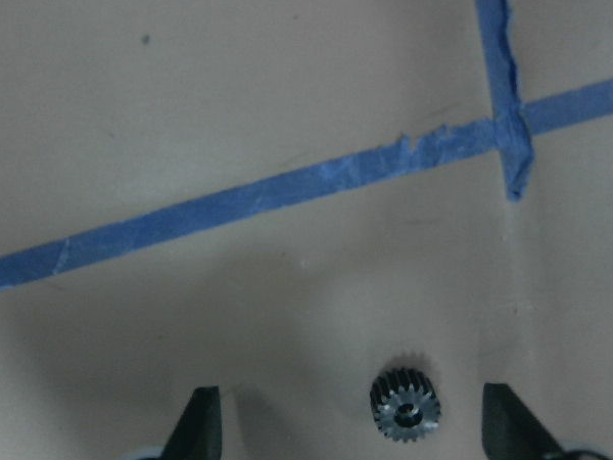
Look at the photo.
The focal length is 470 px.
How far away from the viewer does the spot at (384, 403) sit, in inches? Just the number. 6.0
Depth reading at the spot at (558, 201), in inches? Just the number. 5.7
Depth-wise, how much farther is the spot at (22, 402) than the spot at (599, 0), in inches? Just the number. 1.2
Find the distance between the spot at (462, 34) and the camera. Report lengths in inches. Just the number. 5.1
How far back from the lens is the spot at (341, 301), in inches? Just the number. 6.0
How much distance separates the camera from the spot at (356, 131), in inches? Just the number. 5.4
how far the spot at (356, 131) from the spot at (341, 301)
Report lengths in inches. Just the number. 2.1
